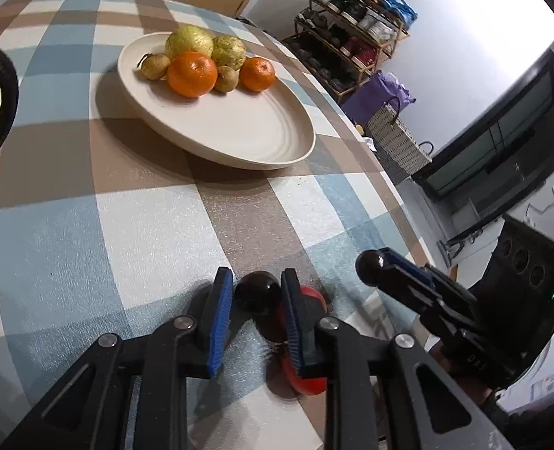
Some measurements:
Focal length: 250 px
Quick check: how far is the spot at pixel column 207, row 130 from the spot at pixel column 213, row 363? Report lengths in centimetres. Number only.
19.2
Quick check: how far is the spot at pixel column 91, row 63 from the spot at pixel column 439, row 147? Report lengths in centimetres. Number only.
188.4
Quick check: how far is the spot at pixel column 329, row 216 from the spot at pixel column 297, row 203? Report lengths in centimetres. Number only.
4.3
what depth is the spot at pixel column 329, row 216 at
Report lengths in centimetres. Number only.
25.7
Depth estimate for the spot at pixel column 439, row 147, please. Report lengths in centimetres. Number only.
142.8
